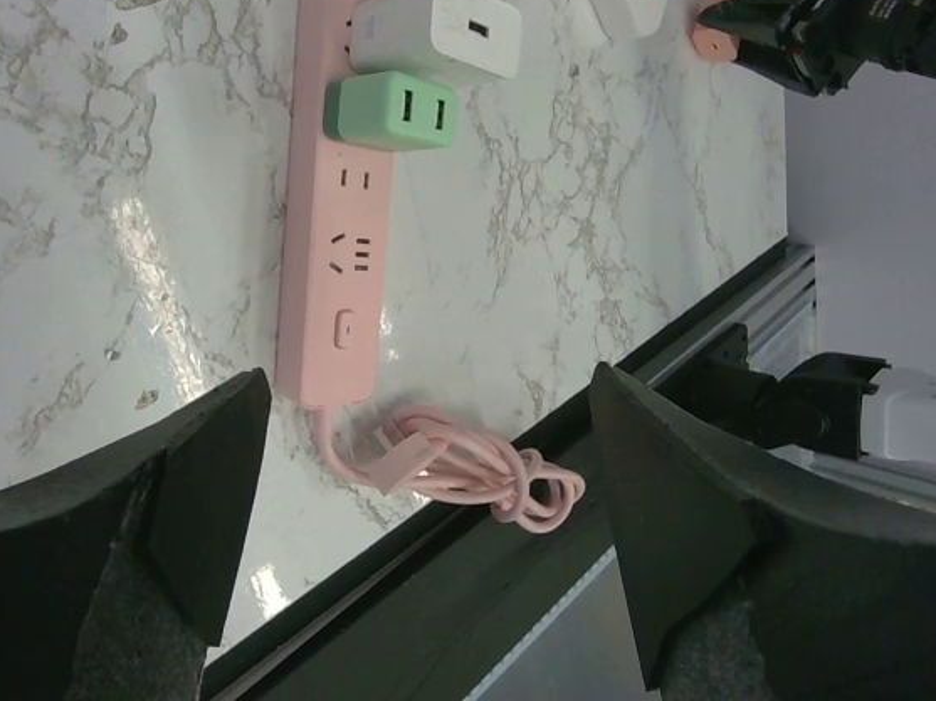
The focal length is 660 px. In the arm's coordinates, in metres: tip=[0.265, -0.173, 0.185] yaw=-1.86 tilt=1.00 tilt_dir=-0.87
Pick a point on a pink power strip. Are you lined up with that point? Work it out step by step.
Pink power strip: at (336, 180)
Going straight down, the gripper lands at: (165, 313)
Offset right in the picture ≈ 0.071 m
Offset up in the picture ≈ 0.058 m
Picture right, in the arm's axes = (cos(yaw), sin(yaw)) = (cos(-1.86), sin(-1.86)) = (-0.285, -0.958)
Picture up, in the arm's axes = (-sin(yaw), cos(yaw)) = (0.958, -0.285)
Move = offset right * picture right + offset up * picture up = 0.071 * (-0.285, -0.958) + 0.058 * (0.958, -0.285) = (0.035, -0.085) m
Goal = tip + move = (0.265, -0.173) + (0.035, -0.085) = (0.300, -0.258) m
Distance to move = sqrt(0.035^2 + (-0.085)^2) = 0.092 m
Lined up (within 0.02 m)? 0.092 >= 0.02, so no
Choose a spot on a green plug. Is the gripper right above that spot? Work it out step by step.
Green plug: at (389, 111)
Going straight down, the gripper lands at: (165, 313)
Offset right in the picture ≈ 0.068 m
Offset up in the picture ≈ 0.082 m
Picture right, in the arm's axes = (cos(yaw), sin(yaw)) = (cos(-1.86), sin(-1.86)) = (-0.285, -0.958)
Picture up, in the arm's axes = (-sin(yaw), cos(yaw)) = (0.958, -0.285)
Move = offset right * picture right + offset up * picture up = 0.068 * (-0.285, -0.958) + 0.082 * (0.958, -0.285) = (0.059, -0.089) m
Goal = tip + move = (0.265, -0.173) + (0.059, -0.089) = (0.324, -0.262) m
Distance to move = sqrt(0.059^2 + (-0.089)^2) = 0.107 m
Lined up (within 0.02 m)? 0.107 >= 0.02, so no
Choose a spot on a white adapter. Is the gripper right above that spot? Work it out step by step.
White adapter: at (442, 29)
Going straight down, the gripper lands at: (165, 313)
Offset right in the picture ≈ 0.085 m
Offset up in the picture ≈ 0.114 m
Picture right, in the arm's axes = (cos(yaw), sin(yaw)) = (cos(-1.86), sin(-1.86)) = (-0.285, -0.958)
Picture up, in the arm's axes = (-sin(yaw), cos(yaw)) = (0.958, -0.285)
Move = offset right * picture right + offset up * picture up = 0.085 * (-0.285, -0.958) + 0.114 * (0.958, -0.285) = (0.085, -0.114) m
Goal = tip + move = (0.265, -0.173) + (0.085, -0.114) = (0.350, -0.287) m
Distance to move = sqrt(0.085^2 + (-0.114)^2) = 0.142 m
Lined up (within 0.02 m)? 0.142 >= 0.02, so no
